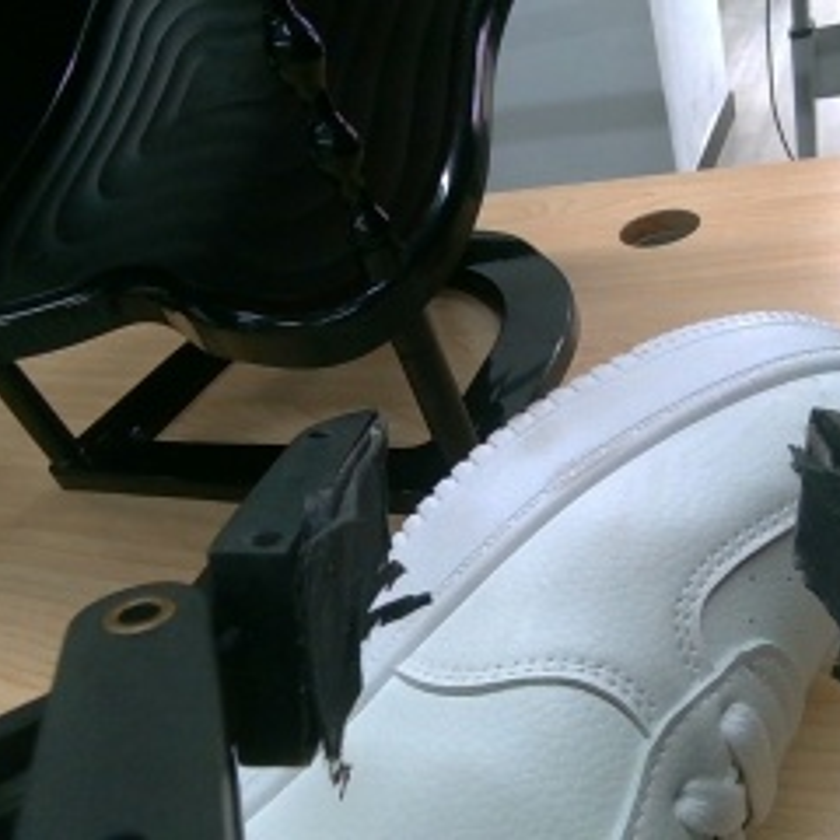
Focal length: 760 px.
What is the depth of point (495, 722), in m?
0.13
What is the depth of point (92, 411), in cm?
47.2
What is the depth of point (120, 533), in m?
0.36
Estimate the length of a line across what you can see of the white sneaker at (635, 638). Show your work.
True span ≈ 8.7 cm
Edges: (422, 504), (789, 736)
Apparent span = sqrt((789 - 422)^2 + (736 - 504)^2) = 434 px
